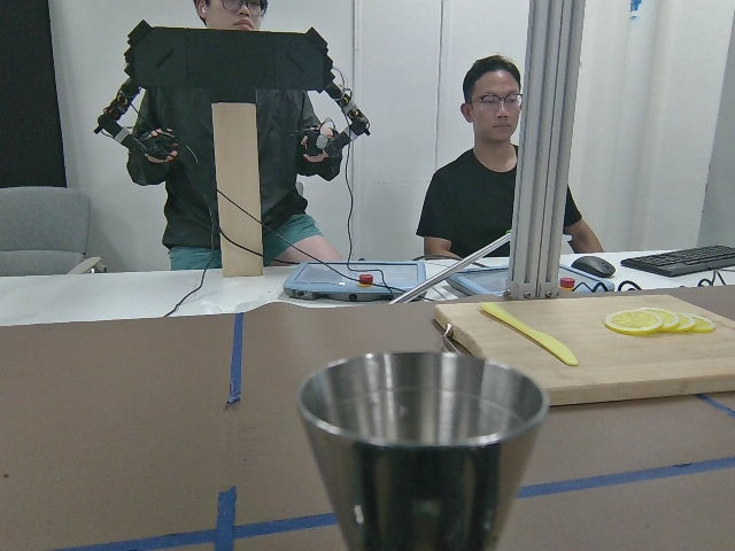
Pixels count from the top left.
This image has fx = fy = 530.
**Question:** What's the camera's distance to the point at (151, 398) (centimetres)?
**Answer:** 45.7 centimetres.

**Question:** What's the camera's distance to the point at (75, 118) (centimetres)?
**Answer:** 222.7 centimetres.

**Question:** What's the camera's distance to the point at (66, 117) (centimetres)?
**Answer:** 221.8 centimetres.

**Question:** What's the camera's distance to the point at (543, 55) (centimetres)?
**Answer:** 65.3 centimetres.

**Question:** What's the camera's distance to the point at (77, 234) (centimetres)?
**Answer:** 209.1 centimetres.

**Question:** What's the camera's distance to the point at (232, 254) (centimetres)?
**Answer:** 126.2 centimetres.

